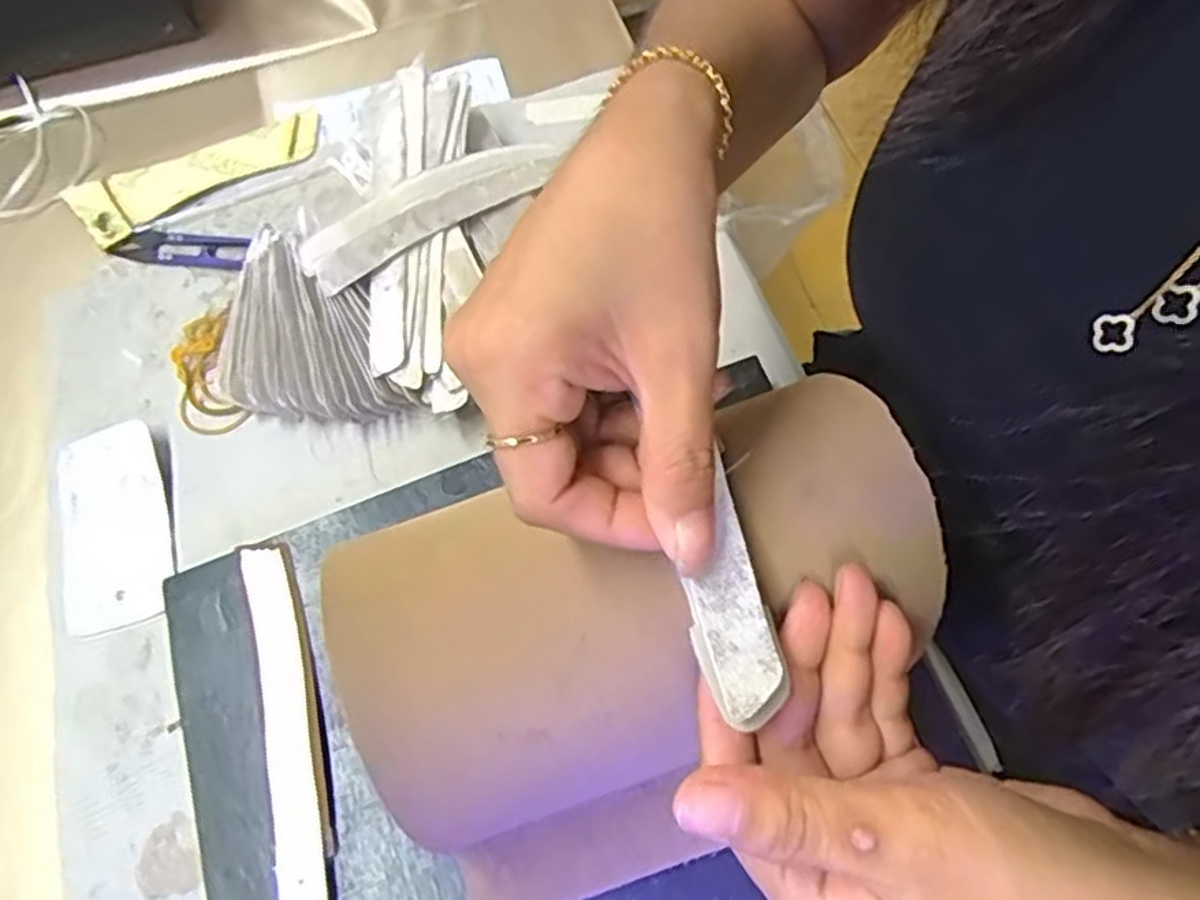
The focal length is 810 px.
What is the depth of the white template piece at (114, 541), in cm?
40.3
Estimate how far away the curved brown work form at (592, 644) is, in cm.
24.4
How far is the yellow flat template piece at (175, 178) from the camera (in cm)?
50.6
